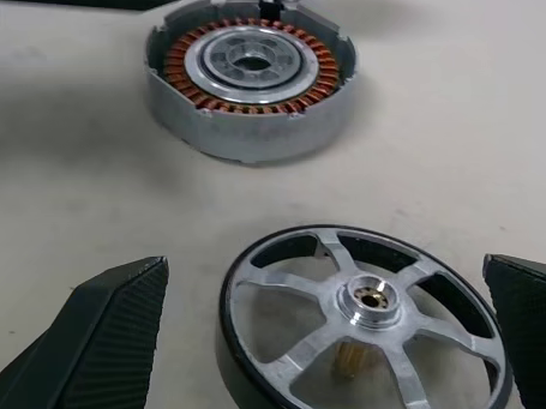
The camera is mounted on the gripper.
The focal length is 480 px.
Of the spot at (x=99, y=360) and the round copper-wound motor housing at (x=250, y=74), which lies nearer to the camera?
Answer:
The spot at (x=99, y=360).
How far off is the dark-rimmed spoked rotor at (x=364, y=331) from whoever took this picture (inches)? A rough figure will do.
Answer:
5 inches.
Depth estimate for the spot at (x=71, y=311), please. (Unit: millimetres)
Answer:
71 millimetres.
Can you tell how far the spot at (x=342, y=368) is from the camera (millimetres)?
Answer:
148 millimetres.
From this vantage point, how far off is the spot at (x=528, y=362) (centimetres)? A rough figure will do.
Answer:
8 centimetres.
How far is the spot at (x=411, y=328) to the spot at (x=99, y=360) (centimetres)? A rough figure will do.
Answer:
9 centimetres.
